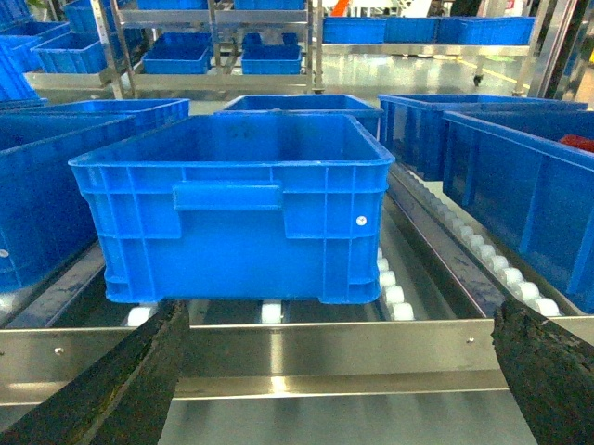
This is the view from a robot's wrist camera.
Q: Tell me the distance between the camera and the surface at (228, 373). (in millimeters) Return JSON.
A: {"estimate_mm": 386}
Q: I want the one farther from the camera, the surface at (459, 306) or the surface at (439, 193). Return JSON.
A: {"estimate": "surface at (439, 193)"}
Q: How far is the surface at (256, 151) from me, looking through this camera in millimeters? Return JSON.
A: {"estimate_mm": 774}
